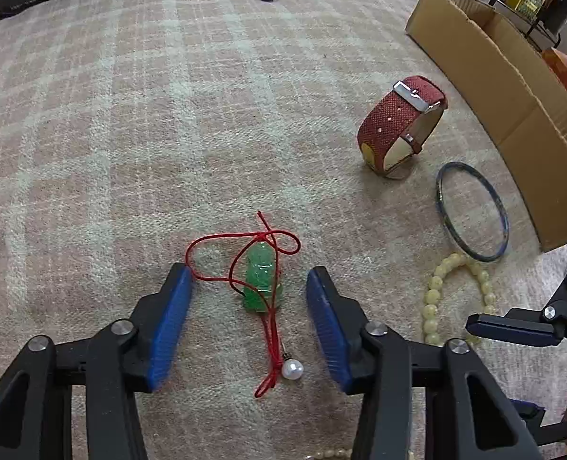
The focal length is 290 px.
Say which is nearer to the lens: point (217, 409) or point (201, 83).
point (217, 409)
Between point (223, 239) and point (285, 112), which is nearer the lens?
point (223, 239)
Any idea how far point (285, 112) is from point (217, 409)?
approx. 15.3cm
